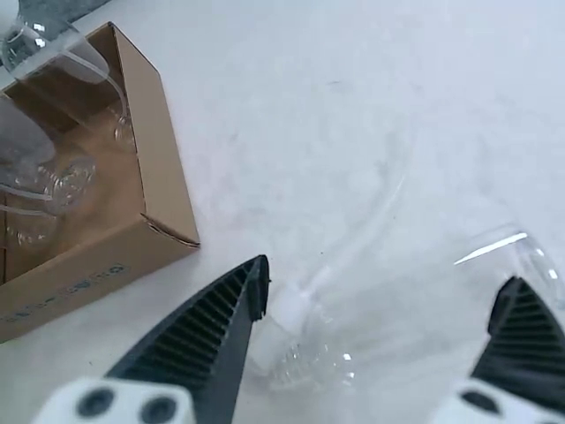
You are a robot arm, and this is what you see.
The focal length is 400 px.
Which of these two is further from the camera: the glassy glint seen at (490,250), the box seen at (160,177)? My answer is the box.
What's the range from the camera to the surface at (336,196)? It's about 0.223 meters away.
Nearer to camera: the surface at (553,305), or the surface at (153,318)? the surface at (553,305)
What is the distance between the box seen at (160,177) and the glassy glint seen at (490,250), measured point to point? That's roughly 0.176 meters.
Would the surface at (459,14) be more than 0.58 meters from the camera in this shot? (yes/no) no
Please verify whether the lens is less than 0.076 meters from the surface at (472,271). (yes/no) no
